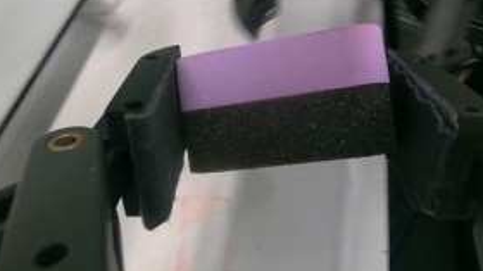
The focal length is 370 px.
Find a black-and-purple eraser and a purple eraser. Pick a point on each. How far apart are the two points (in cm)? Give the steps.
Black-and-purple eraser: pixel (285, 99), depth ≈ 9.4 cm
Purple eraser: pixel (330, 59), depth ≈ 9.4 cm
Difference across the image ≈ 1.5 cm
Depth difference = 9.4 - 9.4 = 0.0 cm
Straight-line distance = sqrt(difference across the image^2 + depth difference^2) = sqrt(1.5^2 + 0.0^2) = 1.5 cm
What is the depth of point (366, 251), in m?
0.202
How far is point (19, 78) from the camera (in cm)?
16.7
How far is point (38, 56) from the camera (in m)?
0.176
